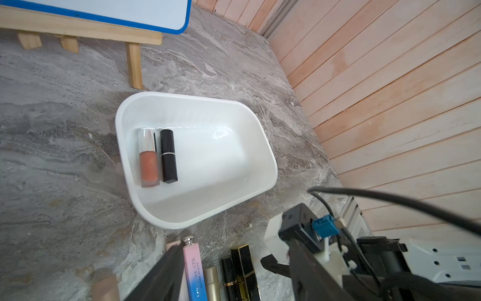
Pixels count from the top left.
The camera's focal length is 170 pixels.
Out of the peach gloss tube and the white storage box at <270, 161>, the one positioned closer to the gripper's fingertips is the peach gloss tube.
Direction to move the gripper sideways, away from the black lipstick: right.
